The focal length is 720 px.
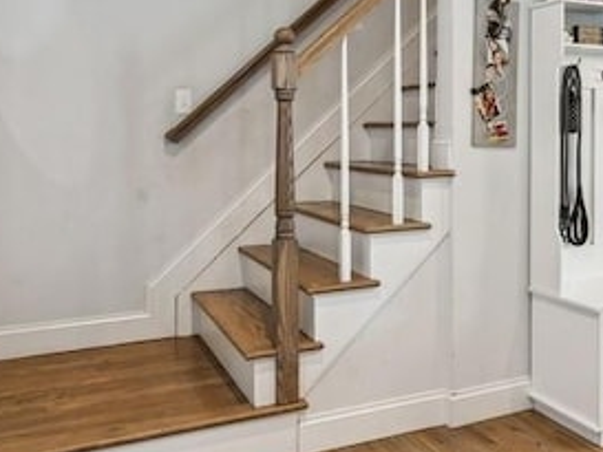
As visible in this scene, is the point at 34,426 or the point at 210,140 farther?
the point at 210,140

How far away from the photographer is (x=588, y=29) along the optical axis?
9.10ft

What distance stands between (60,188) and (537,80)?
2.14 meters

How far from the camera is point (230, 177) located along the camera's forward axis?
3600 millimetres

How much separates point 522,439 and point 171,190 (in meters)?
1.91

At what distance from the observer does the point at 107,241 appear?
3462mm

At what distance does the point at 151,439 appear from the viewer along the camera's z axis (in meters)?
2.52

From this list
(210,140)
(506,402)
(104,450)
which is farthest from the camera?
(210,140)

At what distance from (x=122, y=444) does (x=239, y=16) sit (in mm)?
2006

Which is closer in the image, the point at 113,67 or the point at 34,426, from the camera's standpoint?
the point at 34,426

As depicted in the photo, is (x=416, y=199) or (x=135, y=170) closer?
(x=416, y=199)

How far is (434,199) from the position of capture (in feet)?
9.12

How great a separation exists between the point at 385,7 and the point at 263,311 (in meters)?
1.76

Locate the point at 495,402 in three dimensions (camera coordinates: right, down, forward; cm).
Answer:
(80, 71, 297)

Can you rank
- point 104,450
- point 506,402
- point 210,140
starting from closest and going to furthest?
point 104,450 → point 506,402 → point 210,140

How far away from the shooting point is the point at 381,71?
3.72 m

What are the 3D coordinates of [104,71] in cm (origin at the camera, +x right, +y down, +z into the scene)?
(-88, -72, 335)

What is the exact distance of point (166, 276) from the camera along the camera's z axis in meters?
3.56

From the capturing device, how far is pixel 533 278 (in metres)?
2.95

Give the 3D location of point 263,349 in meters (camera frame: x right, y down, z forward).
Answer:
(-0.12, 0.43, 2.65)

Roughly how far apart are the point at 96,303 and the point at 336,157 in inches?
52.1

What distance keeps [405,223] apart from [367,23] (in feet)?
4.58

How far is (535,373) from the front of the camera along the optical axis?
300 cm
